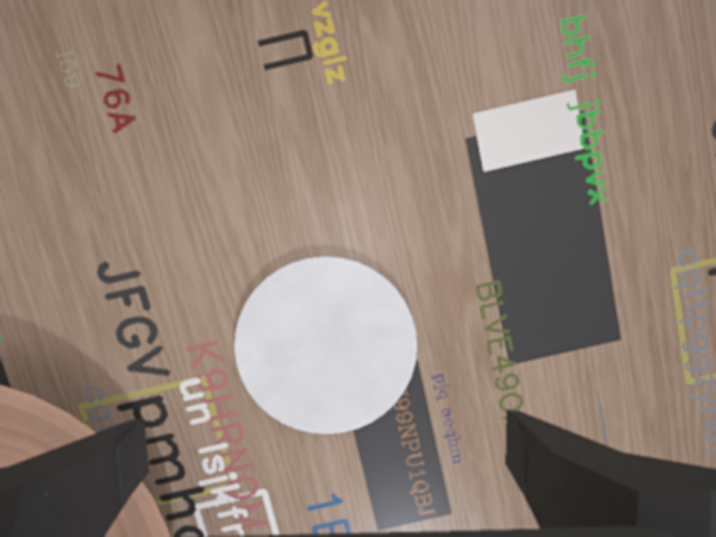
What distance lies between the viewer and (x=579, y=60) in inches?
8.44

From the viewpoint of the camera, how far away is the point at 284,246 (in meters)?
0.22

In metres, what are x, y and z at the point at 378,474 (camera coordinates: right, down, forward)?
(0.011, 0.110, 0.239)

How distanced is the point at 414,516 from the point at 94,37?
28.8cm

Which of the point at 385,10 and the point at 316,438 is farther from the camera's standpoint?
the point at 316,438

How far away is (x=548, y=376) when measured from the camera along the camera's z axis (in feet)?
0.77

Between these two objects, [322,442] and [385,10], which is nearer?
[385,10]

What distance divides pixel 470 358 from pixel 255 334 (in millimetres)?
110

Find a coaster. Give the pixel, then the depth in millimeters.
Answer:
(326, 344), 225 millimeters

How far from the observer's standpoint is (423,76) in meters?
0.21

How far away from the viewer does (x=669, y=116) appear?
218mm

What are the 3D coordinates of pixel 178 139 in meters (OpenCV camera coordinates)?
(-0.086, -0.062, 0.215)

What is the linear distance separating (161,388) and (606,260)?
235mm

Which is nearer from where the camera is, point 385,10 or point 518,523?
point 385,10

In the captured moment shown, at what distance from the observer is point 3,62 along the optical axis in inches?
8.25

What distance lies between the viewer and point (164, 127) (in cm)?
21.5

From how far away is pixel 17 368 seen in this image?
22.8 centimetres

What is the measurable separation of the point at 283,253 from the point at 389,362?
0.08 metres
